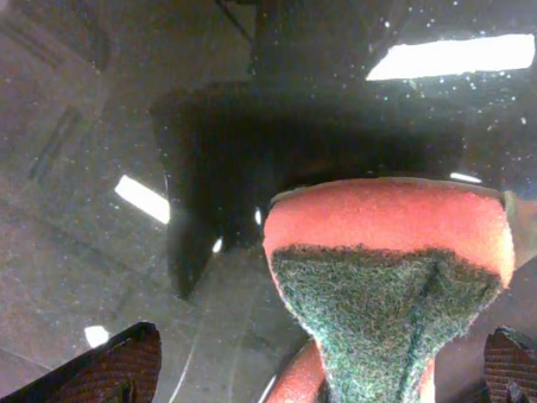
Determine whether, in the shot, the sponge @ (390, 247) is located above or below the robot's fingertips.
Above
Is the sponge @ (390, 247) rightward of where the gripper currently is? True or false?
True
